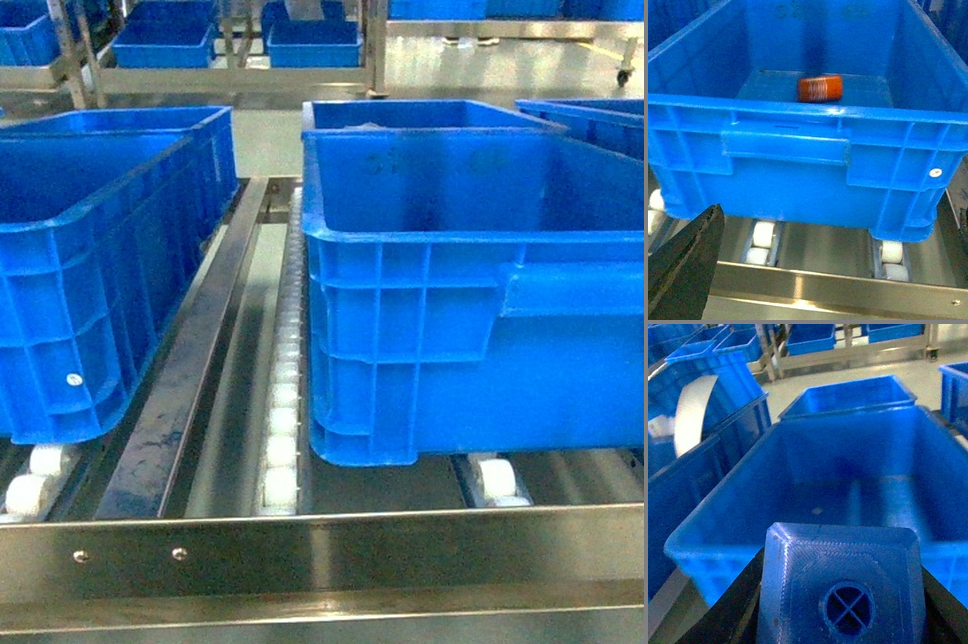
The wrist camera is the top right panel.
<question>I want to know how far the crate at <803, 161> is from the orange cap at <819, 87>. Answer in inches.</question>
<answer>12.5 in</answer>
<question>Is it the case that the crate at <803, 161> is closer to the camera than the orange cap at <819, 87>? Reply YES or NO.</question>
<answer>YES</answer>
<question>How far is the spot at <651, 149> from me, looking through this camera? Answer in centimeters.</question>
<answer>26.2 cm</answer>
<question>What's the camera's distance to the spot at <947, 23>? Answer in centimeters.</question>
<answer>69.9 cm</answer>
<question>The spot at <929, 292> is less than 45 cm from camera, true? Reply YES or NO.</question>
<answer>YES</answer>
